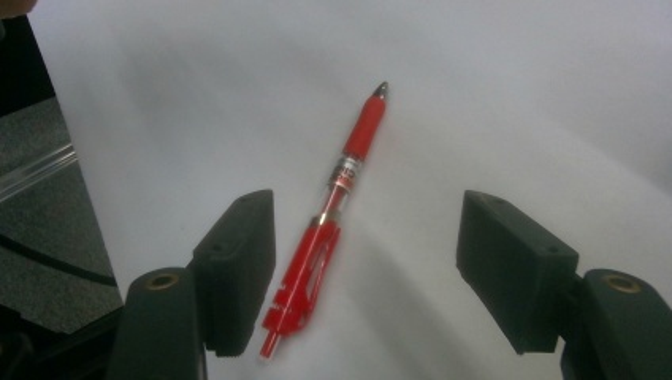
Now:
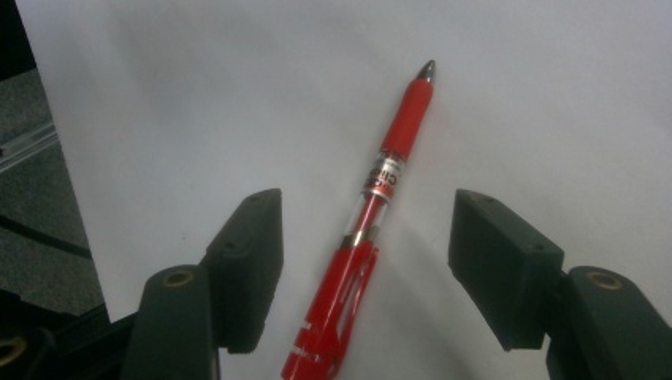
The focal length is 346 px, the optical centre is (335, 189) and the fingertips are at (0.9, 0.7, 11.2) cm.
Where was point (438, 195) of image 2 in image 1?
[392, 189]
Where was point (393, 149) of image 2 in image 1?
[353, 151]
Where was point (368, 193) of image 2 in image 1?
[332, 185]
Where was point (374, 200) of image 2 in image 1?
[336, 190]
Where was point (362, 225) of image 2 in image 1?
[326, 209]
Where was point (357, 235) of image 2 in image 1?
[322, 216]
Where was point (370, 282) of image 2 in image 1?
[333, 257]
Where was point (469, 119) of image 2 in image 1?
[416, 127]
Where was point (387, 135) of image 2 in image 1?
[348, 140]
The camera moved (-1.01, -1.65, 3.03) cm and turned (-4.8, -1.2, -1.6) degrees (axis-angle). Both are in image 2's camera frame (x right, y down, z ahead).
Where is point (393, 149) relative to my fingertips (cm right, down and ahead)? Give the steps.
Match in image 1: (353, 151)
Lens distortion: small
With the camera's turn undone = (353, 151) rotated by (4.8, 1.2, 1.6) degrees = (362, 122)
Shift in x = 362 - 393 = -31 px
Pixels from centre = 362 - 335 = 27 px
Depth = (focal length · move right - pixels from centre · move ahead) / shift = (346 · (-1.01) - 27 · 3.03) / (-31) = (-349.46 - 81.81) / (-31) = -431.27 / (-31) = 13.9 cm
Right of the camera = (x - centre x) · depth / focal length = (393 - 335) · 13.9 / 346 = 2.3 cm
Down from the camera = (y - centre y) · depth / focal length = (149 - 189) · 13.9 / 346 = -1.6 cm
Offset = (right, down, depth) - fingertips = (2.3, -1.6, 13.9) - (0.9, 0.7, 11.2) = (1.4, -2.3, 2.7) cm
Between the fingers? no
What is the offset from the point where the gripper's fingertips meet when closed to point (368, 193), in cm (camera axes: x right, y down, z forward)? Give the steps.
Match in image 1: (332, 185)
Lens distortion: small
With the camera's turn undone = (332, 185) rotated by (4.8, 1.2, 1.6) degrees = (340, 156)
Shift in y = 156 - 193 = -37 px
Pixels from centre = 156 - 189 = -33 px
Depth = (focal length · move down - pixels from centre · move ahead) / shift = (346 · (-1.65) - (-33) · 3.03) / (-37) = (-570.9 - (-99.99)) / (-37) = -470.91 / (-37) = 12.7 cm
Right of the camera = (x - centre x) · depth / focal length = (368 - 335) · 12.7 / 346 = 1.2 cm
Down from the camera = (y - centre y) · depth / focal length = (193 - 189) · 12.7 / 346 = 0.1 cm
Offset = (right, down, depth) - fingertips = (1.2, 0.1, 12.7) - (0.9, 0.7, 11.2) = (0.3, -0.6, 1.5) cm
Between the fingers? no
